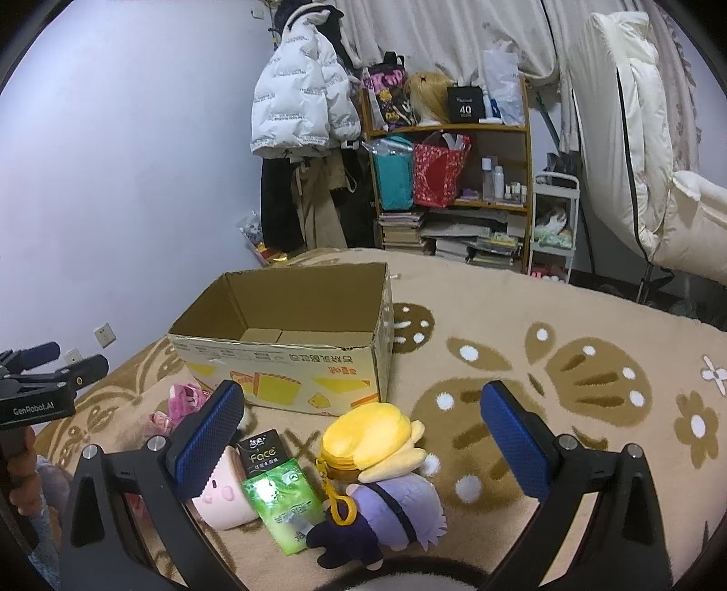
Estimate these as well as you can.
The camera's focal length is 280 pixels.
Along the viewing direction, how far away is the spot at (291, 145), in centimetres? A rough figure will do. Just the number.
88
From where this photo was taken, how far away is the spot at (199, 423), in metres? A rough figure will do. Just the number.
0.07
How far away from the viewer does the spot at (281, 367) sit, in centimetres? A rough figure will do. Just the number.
25
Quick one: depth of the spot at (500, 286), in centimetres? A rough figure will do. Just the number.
47
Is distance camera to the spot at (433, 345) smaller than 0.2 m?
No
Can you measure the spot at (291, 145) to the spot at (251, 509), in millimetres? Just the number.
1031
